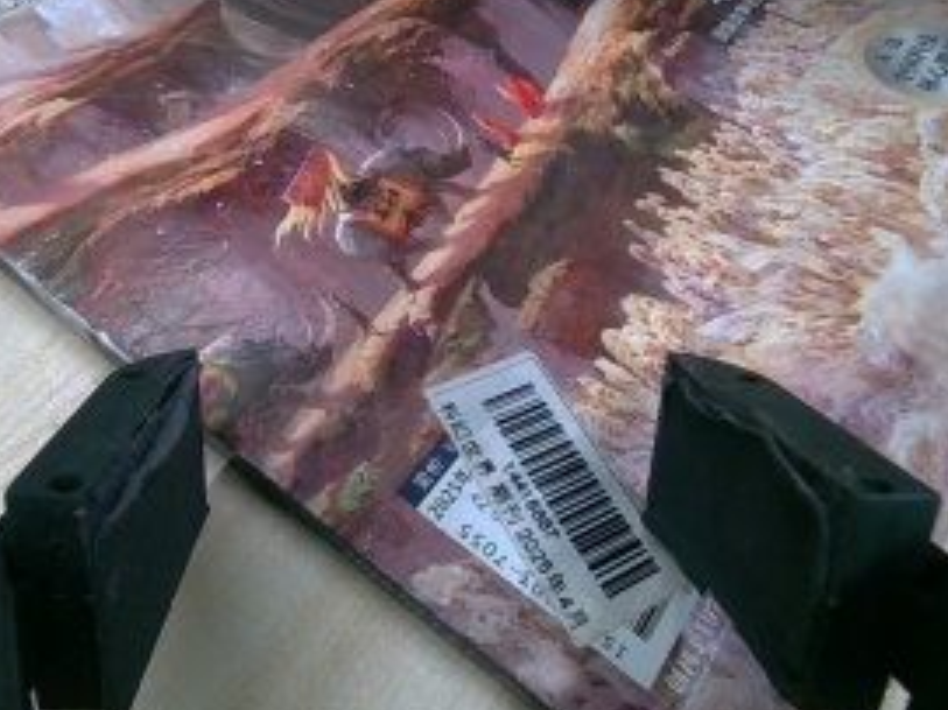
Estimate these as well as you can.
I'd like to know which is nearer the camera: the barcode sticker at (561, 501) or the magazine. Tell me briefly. The barcode sticker.
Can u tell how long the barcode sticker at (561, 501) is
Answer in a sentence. My estimate is 4 cm.
